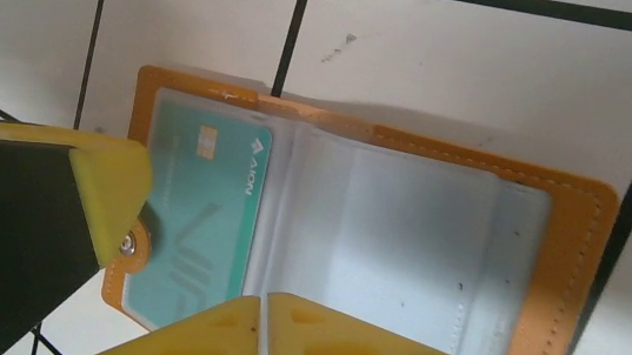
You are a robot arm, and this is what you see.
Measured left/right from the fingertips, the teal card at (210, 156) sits 2 centimeters to the left.
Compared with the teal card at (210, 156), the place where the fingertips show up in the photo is lower.
